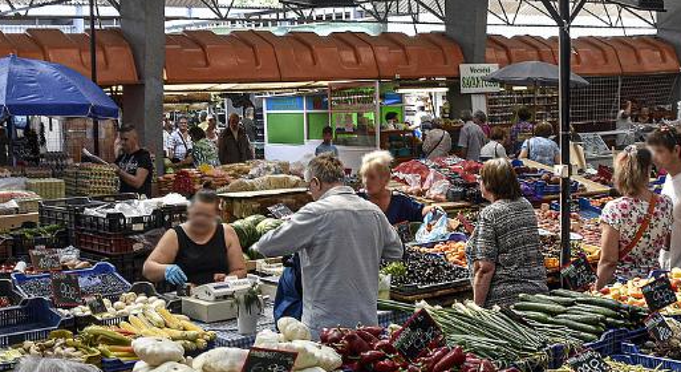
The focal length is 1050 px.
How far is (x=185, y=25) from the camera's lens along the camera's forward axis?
28.8 metres

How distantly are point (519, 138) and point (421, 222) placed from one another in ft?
29.1

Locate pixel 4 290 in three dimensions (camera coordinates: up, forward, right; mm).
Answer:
(-661, 6588, -2131)

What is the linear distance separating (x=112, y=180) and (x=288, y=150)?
8.48 m

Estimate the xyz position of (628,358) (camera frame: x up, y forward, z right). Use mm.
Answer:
(-860, 5332, 1438)

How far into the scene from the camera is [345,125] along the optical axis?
18235mm

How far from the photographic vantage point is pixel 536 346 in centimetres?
495

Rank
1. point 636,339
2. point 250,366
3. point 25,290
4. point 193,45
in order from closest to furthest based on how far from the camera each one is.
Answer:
point 250,366 → point 636,339 → point 25,290 → point 193,45

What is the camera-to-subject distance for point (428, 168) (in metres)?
12.3

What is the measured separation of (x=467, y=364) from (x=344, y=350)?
539 mm

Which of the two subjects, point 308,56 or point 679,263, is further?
point 308,56

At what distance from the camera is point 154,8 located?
48.7ft

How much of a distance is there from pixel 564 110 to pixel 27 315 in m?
3.51

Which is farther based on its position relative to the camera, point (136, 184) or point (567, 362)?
point (136, 184)

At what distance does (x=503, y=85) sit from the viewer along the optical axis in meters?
19.7

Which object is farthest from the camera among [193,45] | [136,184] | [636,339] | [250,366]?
[193,45]

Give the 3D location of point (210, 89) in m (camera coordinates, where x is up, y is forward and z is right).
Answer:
(1.55, 16.89, -2.09)

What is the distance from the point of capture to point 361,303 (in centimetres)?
523

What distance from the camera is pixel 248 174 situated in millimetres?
14032

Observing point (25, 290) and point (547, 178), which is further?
point (547, 178)

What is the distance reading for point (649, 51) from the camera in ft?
74.9

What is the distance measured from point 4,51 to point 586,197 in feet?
24.8

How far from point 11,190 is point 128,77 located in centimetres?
380
